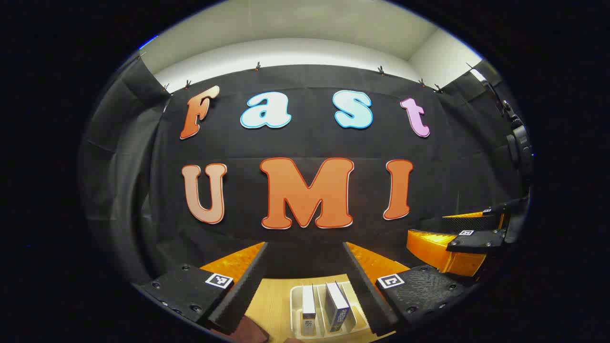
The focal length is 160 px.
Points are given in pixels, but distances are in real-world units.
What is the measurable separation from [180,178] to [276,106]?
2.059ft

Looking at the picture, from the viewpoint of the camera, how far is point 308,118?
1.976ft

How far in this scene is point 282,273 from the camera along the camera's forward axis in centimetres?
62.7

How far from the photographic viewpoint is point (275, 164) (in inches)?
23.04

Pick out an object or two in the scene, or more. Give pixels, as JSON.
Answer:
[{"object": "white bookshelf", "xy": [296, 309]}, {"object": "bench", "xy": [271, 300]}]

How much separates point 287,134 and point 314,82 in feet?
1.131

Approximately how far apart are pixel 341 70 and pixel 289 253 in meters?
1.077

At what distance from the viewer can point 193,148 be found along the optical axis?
23.26 inches

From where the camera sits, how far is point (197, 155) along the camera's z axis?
590 millimetres

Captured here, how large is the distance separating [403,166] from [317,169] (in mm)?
398

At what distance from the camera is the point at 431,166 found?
0.595m

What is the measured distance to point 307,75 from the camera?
614mm

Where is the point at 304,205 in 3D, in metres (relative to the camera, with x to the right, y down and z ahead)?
(-0.001, 0.136, 0.588)

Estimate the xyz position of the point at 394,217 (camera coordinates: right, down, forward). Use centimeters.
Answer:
(41.1, 22.5, 58.6)

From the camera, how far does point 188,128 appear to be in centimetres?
59.4
